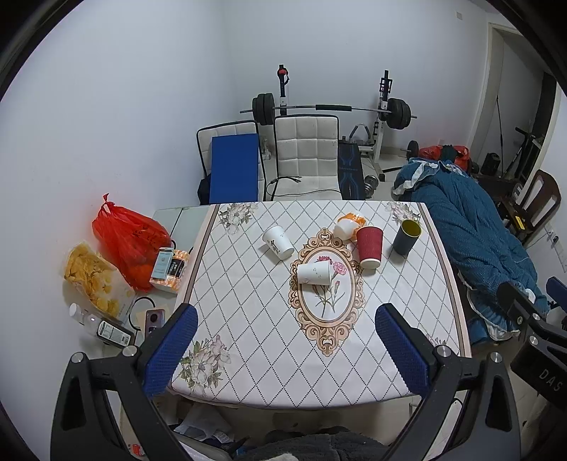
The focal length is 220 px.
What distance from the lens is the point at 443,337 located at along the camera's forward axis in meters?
0.47

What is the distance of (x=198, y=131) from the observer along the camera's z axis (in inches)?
49.16

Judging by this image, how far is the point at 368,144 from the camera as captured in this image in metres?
2.30

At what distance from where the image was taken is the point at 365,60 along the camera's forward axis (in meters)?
1.54

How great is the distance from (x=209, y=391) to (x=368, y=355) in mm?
427

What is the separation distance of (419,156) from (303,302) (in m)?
2.49

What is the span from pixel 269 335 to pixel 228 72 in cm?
214.4

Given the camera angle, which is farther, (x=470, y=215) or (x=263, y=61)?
(x=263, y=61)

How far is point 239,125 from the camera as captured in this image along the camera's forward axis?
1242mm

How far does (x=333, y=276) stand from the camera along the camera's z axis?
643 millimetres

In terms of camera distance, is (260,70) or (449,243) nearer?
(449,243)

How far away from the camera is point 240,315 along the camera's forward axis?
22.96 inches

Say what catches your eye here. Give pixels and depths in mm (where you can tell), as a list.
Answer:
- patterned tablecloth (248, 319): 574 mm
- orange-and-white cup (348, 225): 683 mm
- red bag (129, 238): 586 mm
- red ribbed cup (369, 247): 619 mm
- barbell rack (330, 110)
- snack bag (94, 280)

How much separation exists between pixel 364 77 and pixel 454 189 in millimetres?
1440

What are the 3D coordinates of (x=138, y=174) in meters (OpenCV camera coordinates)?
(-0.635, -0.282, 0.755)

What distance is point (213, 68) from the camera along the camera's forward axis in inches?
49.03

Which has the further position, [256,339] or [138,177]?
[138,177]

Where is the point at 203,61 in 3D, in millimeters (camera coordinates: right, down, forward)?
(-583, -1266, 1081)
